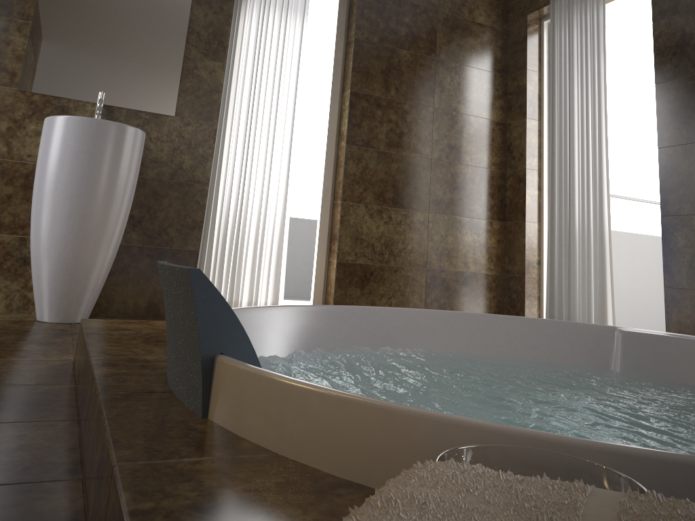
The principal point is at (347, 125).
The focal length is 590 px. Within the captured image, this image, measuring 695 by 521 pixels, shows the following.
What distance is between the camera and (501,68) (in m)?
4.33

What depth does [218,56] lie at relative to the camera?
3412mm

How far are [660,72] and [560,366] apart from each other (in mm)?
1931

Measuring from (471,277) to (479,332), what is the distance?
5.94 ft

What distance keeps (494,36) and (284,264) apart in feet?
7.48

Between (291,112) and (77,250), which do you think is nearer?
(77,250)

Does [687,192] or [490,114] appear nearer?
[687,192]

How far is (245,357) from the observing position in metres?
0.88

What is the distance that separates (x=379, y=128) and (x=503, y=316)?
1.79 m

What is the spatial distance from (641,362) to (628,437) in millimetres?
932

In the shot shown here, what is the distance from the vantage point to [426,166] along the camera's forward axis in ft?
12.8

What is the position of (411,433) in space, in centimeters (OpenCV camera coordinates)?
(7, 33, 62)

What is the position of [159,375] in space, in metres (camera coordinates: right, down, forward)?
(-0.35, 0.47, 1.10)

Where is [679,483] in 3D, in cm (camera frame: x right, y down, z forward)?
(30, 32, 53)

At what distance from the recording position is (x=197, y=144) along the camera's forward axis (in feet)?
10.7

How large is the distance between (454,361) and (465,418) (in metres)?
1.32

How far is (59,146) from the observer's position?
2.61 metres

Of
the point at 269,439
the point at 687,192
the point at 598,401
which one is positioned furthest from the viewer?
the point at 687,192

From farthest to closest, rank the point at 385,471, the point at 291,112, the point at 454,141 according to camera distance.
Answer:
the point at 454,141 > the point at 291,112 > the point at 385,471

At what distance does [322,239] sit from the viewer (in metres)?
3.60

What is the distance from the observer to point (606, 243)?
328cm

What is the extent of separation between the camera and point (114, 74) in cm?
314

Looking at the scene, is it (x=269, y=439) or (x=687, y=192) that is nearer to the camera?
(x=269, y=439)
